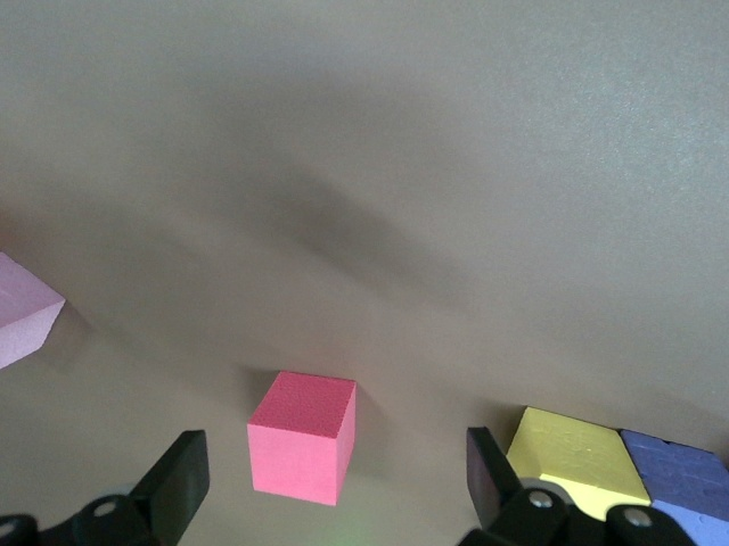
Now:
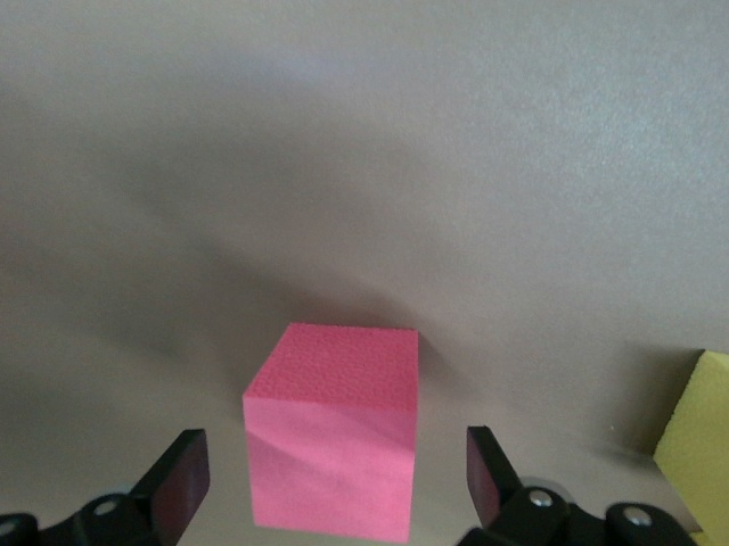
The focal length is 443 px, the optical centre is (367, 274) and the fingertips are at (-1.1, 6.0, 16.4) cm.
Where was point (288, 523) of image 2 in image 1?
[271, 490]
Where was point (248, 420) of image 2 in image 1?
[249, 435]
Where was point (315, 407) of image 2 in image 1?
[287, 432]
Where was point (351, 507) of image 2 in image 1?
[304, 485]
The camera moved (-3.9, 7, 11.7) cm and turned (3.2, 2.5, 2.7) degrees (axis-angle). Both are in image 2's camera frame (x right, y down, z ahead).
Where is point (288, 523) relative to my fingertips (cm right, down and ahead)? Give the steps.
In image 1: (271, 490)
Lens distortion: small
With the camera's turn undone = (271, 490) rotated by (-3.2, -2.5, -2.7) degrees = (259, 529)
Disparity in x = 259 - 288 = -29 px
Pixels from centre = 259 - 367 = -108 px
Depth = (focal length * move right - pixels from centre * move ahead) / disparity = (443 * (-3.9) - (-108) * 11.7) / (-29) = (-1727.7 - (-1263.6)) / (-29) = -464.1 / (-29) = 16.0 cm
Right of the camera = (x - centre x) * depth / focal length = (288 - 367) * 16.0 / 443 = -2.9 cm
Down from the camera = (y - centre y) * depth / focal length = (523 - 274) * 16.0 / 443 = 9.0 cm
Offset = (right, down, depth) - fingertips = (-2.9, 9.0, 16.0) - (-1.1, 6.0, 16.4) = (-1.8, 3.0, -0.4) cm
Would the fingertips close on that exact spot? no
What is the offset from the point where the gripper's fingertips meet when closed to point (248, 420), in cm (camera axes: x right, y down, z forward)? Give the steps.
In image 1: (249, 435)
Lens distortion: small
With the camera's turn undone = (249, 435) rotated by (-3.2, -2.5, -2.7) degrees = (234, 472)
Disparity in y = 472 - 420 = 52 px
Pixels from centre = 472 - 274 = 198 px
Depth = (focal length * move down - pixels from centre * move ahead) / disparity = (443 * 7 - 198 * 11.7) / 52 = (3101 - 2316.6) / 52 = 784.4 / 52 = 15.1 cm
Right of the camera = (x - centre x) * depth / focal length = (248 - 367) * 15.1 / 443 = -4.1 cm
Down from the camera = (y - centre y) * depth / focal length = (420 - 274) * 15.1 / 443 = 5.0 cm
Offset = (right, down, depth) - fingertips = (-4.1, 5.0, 15.1) - (-1.1, 6.0, 16.4) = (-3.0, -1.0, -1.3) cm
Would the fingertips close on that exact spot? maybe
